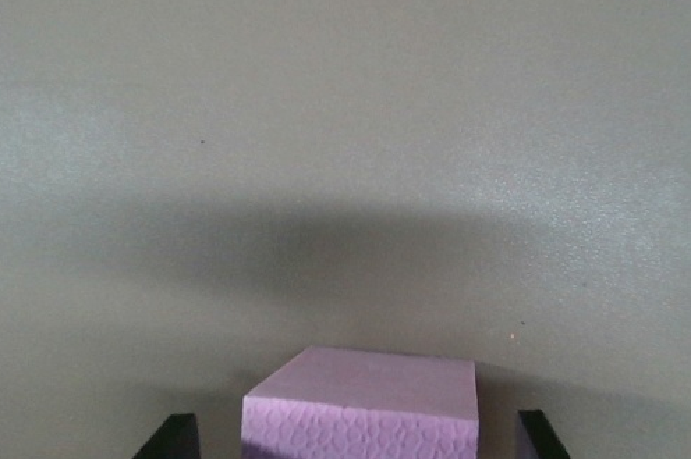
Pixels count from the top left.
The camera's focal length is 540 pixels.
Hey, is the pale pink block at 362,451 within 6 centimeters of your fingertips right now? Answer yes or no. yes
